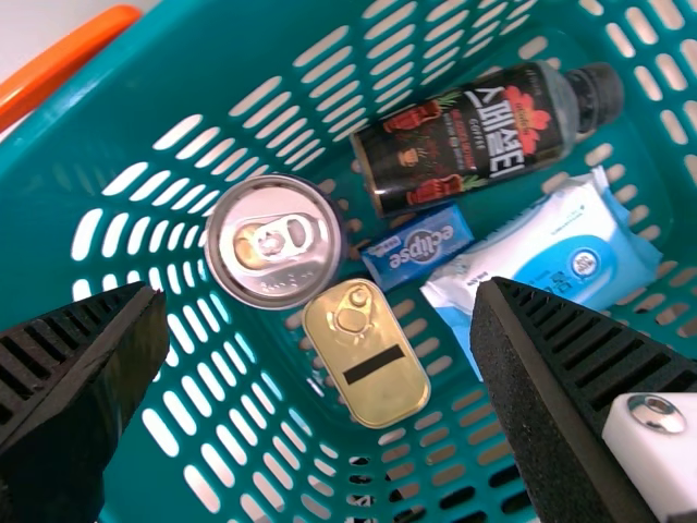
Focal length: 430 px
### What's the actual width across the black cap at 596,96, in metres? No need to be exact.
0.03 metres

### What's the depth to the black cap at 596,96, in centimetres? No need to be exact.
25 centimetres

